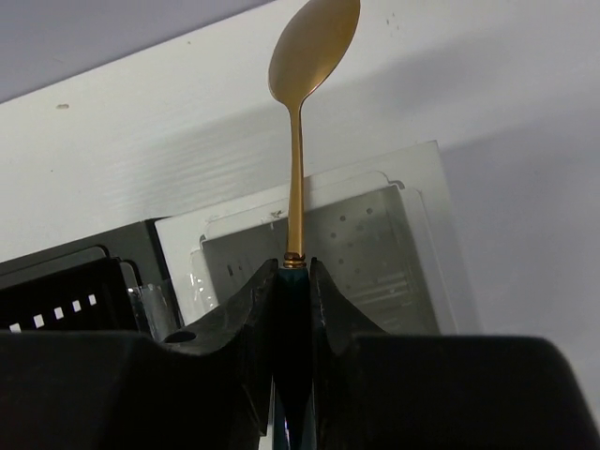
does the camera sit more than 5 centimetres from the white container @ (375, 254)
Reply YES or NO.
YES.
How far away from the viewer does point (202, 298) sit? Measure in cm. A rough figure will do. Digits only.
14
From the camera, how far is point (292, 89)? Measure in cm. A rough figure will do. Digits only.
15
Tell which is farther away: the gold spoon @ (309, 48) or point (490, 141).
point (490, 141)
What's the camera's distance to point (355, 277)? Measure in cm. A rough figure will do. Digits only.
14
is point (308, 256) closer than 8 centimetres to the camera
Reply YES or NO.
NO.
